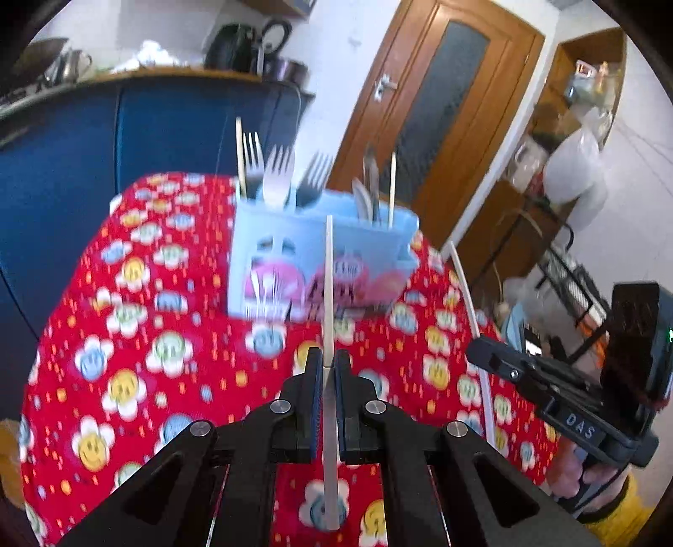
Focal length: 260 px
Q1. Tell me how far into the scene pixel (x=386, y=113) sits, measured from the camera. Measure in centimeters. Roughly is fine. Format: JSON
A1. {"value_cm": 120}

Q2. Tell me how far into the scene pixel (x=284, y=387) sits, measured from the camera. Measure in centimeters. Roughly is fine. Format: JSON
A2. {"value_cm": 9}

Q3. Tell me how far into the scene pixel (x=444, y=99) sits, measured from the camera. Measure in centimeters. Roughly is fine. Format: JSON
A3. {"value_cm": 106}

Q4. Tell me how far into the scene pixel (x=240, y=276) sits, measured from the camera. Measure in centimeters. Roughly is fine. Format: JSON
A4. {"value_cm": 21}

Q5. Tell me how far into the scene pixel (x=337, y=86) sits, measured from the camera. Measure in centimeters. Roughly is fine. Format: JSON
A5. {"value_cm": 118}

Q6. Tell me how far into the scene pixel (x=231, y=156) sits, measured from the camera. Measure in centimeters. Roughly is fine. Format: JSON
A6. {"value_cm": 93}

